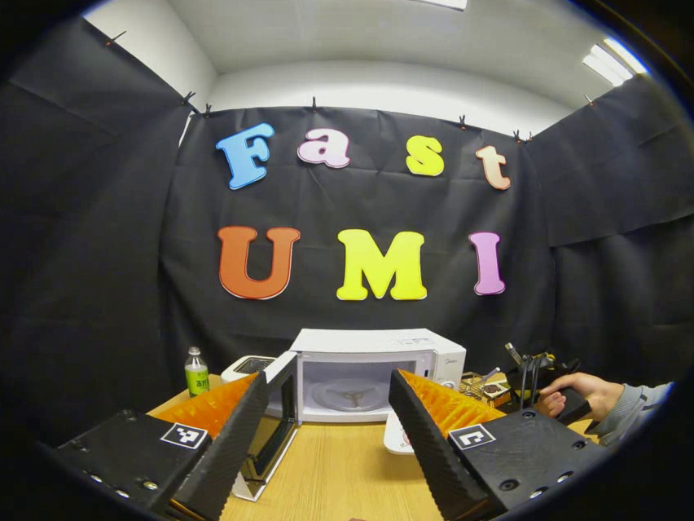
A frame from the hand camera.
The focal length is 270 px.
Guess how far point <378, 408> is from the lens. No need to be exact. About 56 cm.
what is distance of point <349, 75> to the camera
No need to be exact. Roughly 128 cm.
Which is the far one, point <362, 359> or point <520, 211>? The more distant is point <520, 211>.
In this image, is point <428, 178> over 200 cm away from the camera? (Y/N) N.
How much is the distance from point <378, 408> to point <542, 223>? No need to be exact. approx 121 cm
Give me the depth of point <542, 223>. No need to be exact. It's roughly 104 cm from the lens.
Tell me how far into the scene point <336, 225> sits, measured from the camera. No need to be exact. I'd say 97 cm.
